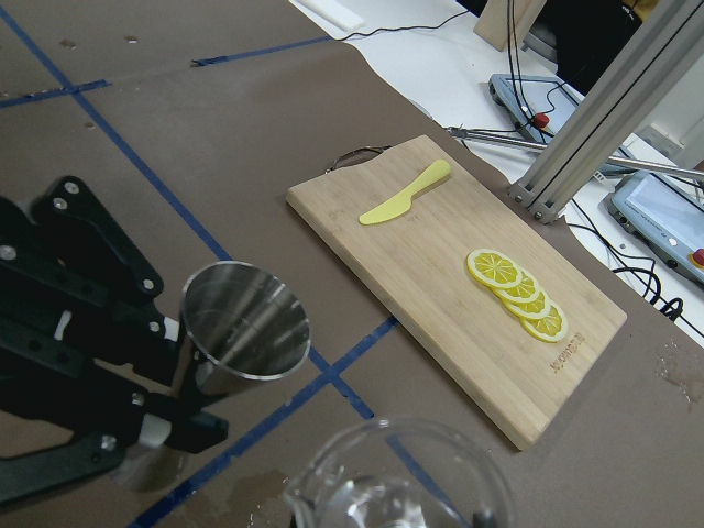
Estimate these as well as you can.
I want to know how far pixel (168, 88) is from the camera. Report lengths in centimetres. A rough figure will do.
about 58 centimeters
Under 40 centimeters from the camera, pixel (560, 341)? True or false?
false
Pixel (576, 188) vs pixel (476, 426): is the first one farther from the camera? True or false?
true
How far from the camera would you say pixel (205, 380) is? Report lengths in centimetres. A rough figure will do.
about 18 centimeters
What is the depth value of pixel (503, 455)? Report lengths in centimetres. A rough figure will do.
about 43 centimeters
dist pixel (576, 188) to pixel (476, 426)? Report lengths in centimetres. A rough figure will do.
about 32 centimeters
